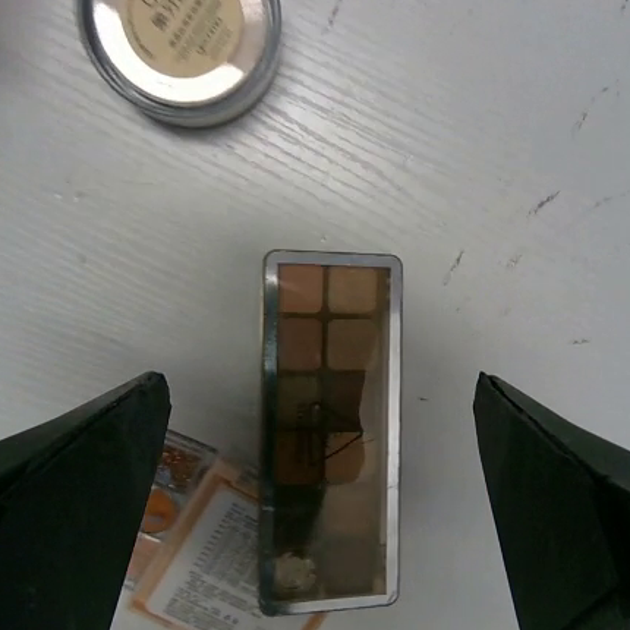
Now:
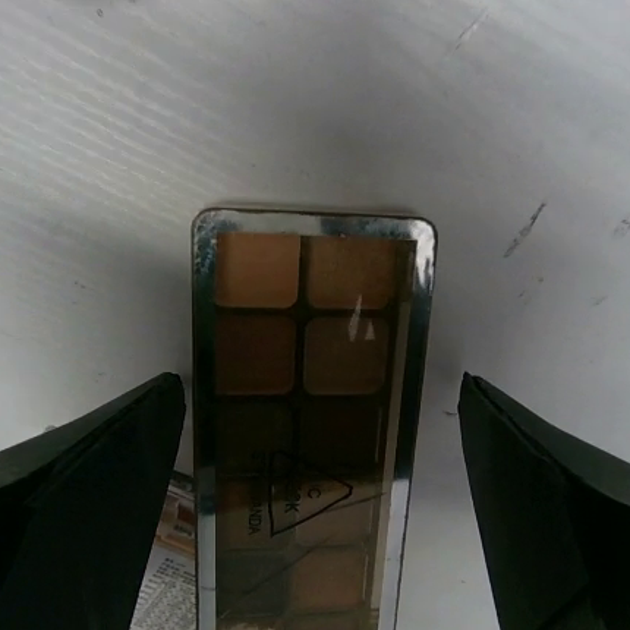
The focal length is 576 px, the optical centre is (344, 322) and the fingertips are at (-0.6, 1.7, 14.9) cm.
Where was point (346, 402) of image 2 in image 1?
[354, 374]
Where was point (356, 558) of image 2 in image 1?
[367, 497]
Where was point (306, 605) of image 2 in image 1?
[334, 534]
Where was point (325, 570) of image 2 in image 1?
[346, 504]
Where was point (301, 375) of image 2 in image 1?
[325, 357]
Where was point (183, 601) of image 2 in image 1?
[242, 545]
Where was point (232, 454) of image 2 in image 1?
[286, 408]
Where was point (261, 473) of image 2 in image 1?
[304, 420]
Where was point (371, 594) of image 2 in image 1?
[379, 527]
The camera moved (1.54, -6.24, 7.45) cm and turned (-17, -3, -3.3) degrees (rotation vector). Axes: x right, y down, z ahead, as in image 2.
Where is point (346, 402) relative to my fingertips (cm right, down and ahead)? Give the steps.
Match in image 1: (354, 374)
Lens distortion: small
Corrected for the turn = (354, 374) rotated by (17, 3, 3.3) degrees = (387, 203)
Shift in y = 203 - 402 = -199 px
Pixels from centre = 203 - 322 = -119 px
Depth = (focal length · move down - pixels from centre · move ahead) / shift = (576 · (-6.24) - (-119) · 7.45) / (-199) = (-3594.24 - (-886.55)) / (-199) = -2707.69 / (-199) = 13.6 cm
Right of the camera = (x - centre x) · depth / focal length = (346 - 344) · 13.6 / 576 = 0.0 cm
Down from the camera = (y - centre y) · depth / focal length = (402 - 322) · 13.6 / 576 = 1.9 cm
From the fingertips = (right, down, depth) - fingertips = (0.0, 1.9, 13.6) - (-0.6, 1.7, 14.9) = (0.6, 0.2, -1.3) cm
Between the fingers? yes
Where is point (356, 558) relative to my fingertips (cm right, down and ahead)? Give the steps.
Match in image 1: (367, 497)
Lens distortion: small
Corrected for the turn = (367, 497) rotated by (17, 3, 3.3) degrees = (391, 323)
Shift in y = 323 - 558 = -235 px
Pixels from centre = 323 - 322 = 1 px
Depth = (focal length · move down - pixels from centre · move ahead) / shift = (576 · (-6.24) - 1 · 7.45) / (-235) = (-3594.24 - 7.45) / (-235) = -3601.69 / (-235) = 15.3 cm
Right of the camera = (x - centre x) · depth / focal length = (356 - 344) · 15.3 / 576 = 0.3 cm
Down from the camera = (y - centre y) · depth / focal length = (558 - 322) · 15.3 / 576 = 6.3 cm
From the fingertips = (right, down, depth) - fingertips = (0.3, 6.3, 15.3) - (-0.6, 1.7, 14.9) = (0.9, 4.6, 0.4) cm
Between the fingers? no
